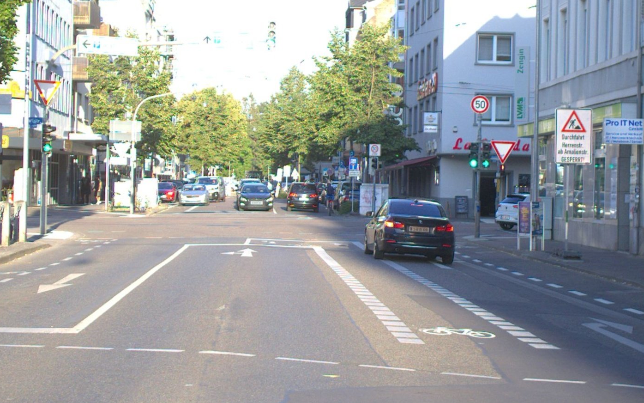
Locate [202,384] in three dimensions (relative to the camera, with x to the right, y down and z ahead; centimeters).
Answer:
(-88, 133, 1157)

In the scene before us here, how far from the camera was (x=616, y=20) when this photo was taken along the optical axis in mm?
43135

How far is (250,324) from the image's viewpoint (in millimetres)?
16593

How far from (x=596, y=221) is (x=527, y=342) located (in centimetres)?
2845

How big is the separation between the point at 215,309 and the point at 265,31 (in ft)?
97.8

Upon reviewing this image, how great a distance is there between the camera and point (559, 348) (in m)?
16.0

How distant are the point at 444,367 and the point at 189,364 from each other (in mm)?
2232

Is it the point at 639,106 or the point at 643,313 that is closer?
the point at 643,313

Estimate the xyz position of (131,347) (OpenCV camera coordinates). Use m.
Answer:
(-1.71, 1.30, 14.16)

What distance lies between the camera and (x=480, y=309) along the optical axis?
21.1m

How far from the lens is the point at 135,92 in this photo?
78362 mm

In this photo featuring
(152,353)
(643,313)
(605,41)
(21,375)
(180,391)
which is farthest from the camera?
(605,41)

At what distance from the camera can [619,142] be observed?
37.6 m

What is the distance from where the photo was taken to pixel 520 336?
1729 cm

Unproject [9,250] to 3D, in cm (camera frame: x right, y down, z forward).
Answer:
(-674, 105, 3393)

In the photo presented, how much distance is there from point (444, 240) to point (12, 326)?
62.6ft

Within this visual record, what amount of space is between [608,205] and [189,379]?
3263 centimetres

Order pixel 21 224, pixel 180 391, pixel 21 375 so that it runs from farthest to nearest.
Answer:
pixel 21 224 → pixel 21 375 → pixel 180 391

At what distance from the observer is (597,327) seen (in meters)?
19.3

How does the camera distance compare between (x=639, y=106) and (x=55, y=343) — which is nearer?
(x=55, y=343)

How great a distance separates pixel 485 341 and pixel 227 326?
2694 mm

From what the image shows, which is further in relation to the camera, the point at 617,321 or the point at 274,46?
the point at 274,46

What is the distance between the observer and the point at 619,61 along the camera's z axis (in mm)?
43095
